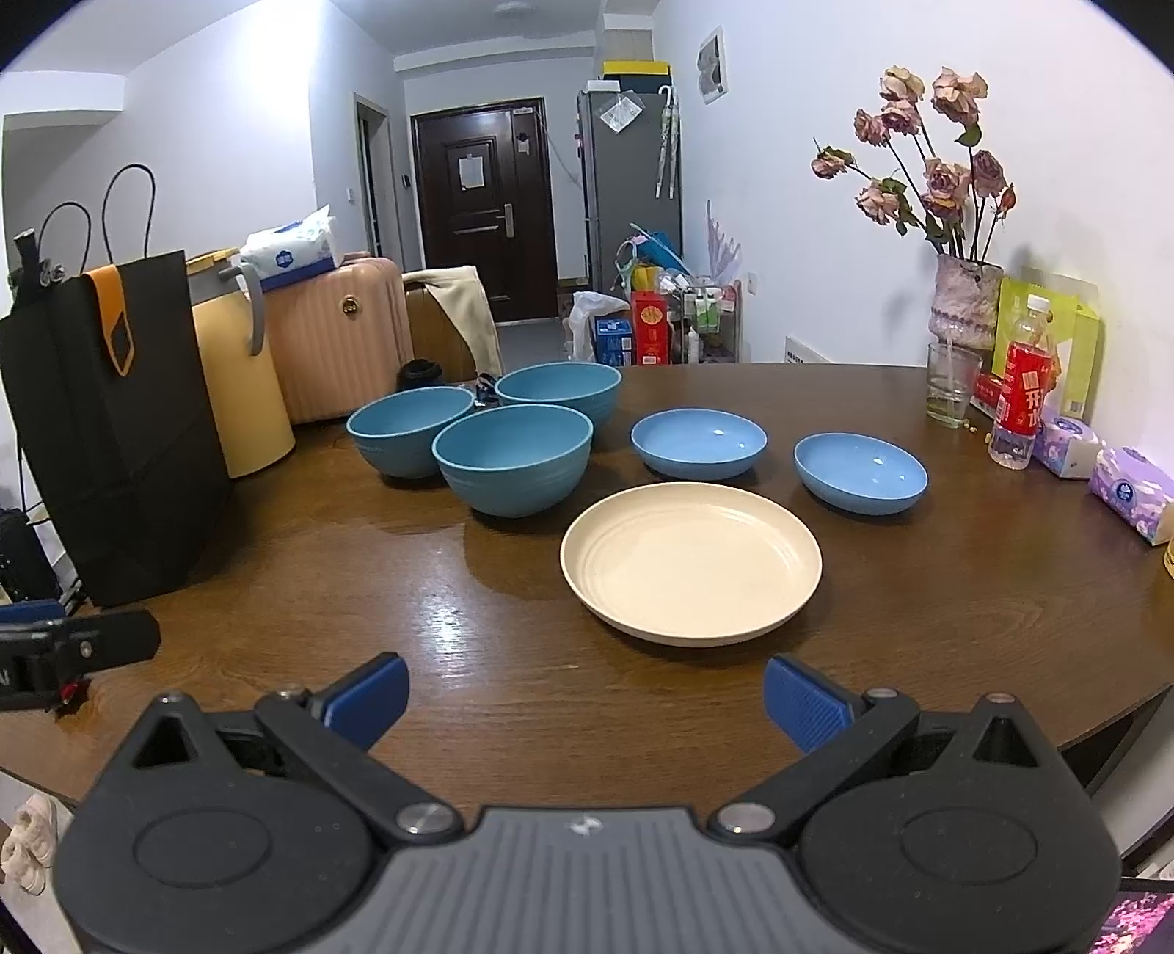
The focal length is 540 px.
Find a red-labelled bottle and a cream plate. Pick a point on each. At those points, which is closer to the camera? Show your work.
Red-labelled bottle: pixel (1023, 389), depth: about 47.9 cm
Cream plate: pixel (690, 561), depth: about 42.5 cm
Compare the depths: 42.5 < 47.9
Closer to the camera: cream plate
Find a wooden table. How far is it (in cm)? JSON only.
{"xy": [513, 704], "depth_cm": 32.0}
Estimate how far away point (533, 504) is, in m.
0.466
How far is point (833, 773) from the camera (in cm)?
6.4
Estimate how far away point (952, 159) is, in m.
0.658
